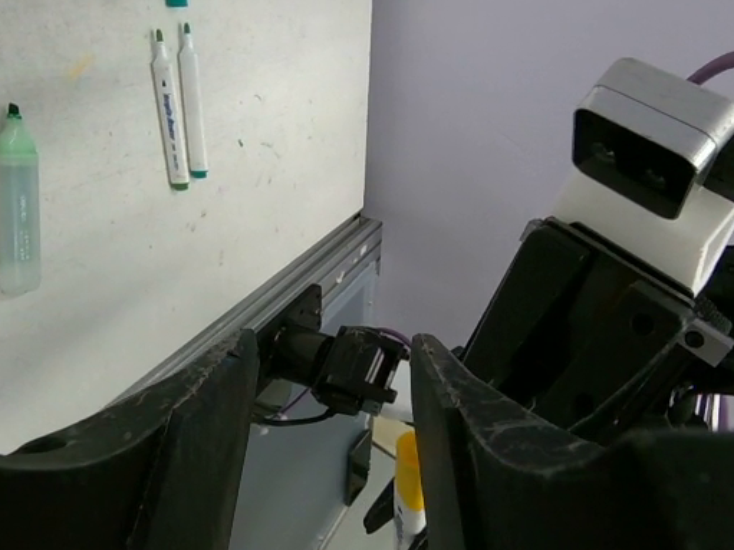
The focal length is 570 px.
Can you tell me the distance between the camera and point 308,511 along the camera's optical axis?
0.879 metres

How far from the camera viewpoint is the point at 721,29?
58.1cm

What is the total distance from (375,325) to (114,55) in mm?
651

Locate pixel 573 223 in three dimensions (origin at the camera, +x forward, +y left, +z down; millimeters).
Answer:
(215, -78, -20)

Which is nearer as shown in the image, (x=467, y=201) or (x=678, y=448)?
(x=678, y=448)

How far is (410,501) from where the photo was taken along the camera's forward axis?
0.174 meters

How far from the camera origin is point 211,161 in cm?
45.9

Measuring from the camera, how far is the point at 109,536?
0.064 m

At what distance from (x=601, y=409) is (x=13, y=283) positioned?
30.2 cm

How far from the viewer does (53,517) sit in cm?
5.2

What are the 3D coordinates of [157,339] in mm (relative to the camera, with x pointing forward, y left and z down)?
(449, 169, 52)

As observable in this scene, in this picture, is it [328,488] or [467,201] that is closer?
[467,201]

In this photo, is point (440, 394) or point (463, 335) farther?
point (463, 335)

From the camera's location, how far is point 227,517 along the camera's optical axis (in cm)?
11.9

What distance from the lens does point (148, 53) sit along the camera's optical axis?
1.221 feet

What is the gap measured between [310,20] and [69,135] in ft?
0.983

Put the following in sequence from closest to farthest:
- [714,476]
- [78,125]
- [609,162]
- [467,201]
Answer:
[714,476], [609,162], [78,125], [467,201]

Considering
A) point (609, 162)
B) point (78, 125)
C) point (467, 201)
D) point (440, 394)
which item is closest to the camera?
point (440, 394)

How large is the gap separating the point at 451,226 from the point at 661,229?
1.988ft

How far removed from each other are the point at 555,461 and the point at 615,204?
0.160 metres

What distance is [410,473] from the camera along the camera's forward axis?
177 mm

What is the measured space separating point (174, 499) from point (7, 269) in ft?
0.908

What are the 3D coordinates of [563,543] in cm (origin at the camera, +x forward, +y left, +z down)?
(5.1, -1.8, 2.4)
